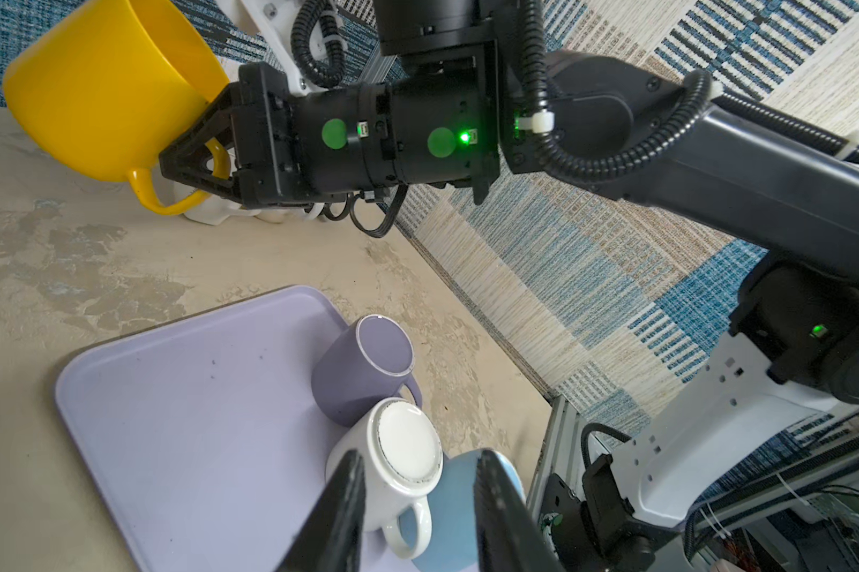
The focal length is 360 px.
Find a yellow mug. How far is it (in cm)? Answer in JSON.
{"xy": [96, 76], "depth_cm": 19.3}
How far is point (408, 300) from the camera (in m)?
0.623
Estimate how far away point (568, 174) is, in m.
0.172
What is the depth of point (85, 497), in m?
0.238
